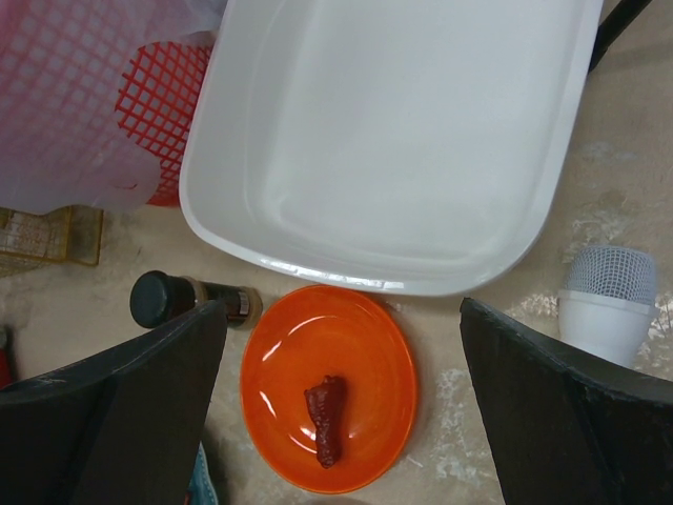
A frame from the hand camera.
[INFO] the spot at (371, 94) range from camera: 35.7cm.
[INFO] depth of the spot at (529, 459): 9.4cm.
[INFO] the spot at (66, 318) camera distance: 49.6cm.
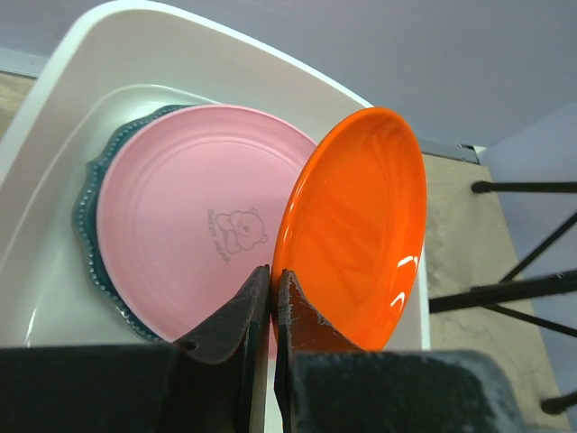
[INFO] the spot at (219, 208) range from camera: 27.4cm.
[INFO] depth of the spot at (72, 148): 23.4cm.
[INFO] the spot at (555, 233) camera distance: 35.6cm.
